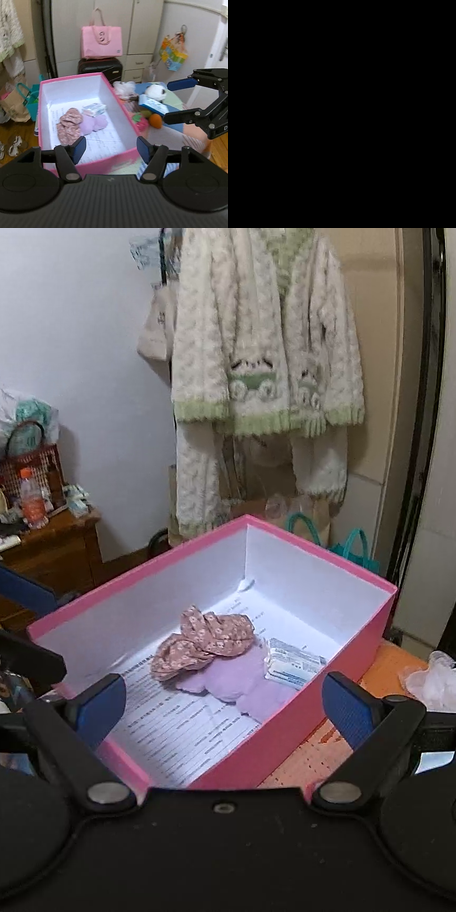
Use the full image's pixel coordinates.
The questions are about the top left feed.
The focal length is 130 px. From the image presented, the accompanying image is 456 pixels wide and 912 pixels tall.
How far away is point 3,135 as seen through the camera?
3.141ft

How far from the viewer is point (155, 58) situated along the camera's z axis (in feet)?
4.40

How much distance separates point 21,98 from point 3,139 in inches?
20.84

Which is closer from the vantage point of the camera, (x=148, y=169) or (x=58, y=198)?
(x=58, y=198)

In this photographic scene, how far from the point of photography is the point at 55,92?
40.1 centimetres

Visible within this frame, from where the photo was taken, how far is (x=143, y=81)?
1534mm

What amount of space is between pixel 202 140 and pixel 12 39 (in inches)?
49.38

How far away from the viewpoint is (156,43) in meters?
1.23

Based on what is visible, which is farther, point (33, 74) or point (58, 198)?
point (33, 74)

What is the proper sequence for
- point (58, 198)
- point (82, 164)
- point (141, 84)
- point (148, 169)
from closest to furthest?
point (58, 198) → point (148, 169) → point (82, 164) → point (141, 84)

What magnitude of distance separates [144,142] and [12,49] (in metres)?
1.05

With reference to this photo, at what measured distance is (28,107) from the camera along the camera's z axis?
2.747 feet

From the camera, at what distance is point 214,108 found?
0.12m

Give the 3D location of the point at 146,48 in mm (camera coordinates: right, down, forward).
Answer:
(349, -686, 1242)

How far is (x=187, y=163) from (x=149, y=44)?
4.626ft

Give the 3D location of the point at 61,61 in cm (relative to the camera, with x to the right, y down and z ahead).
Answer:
(-44.6, -44.7, 99.6)

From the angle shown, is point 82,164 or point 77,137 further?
point 77,137

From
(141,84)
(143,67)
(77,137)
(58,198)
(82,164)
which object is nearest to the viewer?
(58,198)

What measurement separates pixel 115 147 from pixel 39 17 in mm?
1268

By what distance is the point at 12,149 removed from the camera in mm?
857

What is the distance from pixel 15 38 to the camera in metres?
0.63

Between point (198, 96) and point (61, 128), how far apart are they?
1160 mm

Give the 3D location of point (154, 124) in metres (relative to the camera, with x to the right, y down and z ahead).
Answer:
(0.134, 0.036, 0.419)
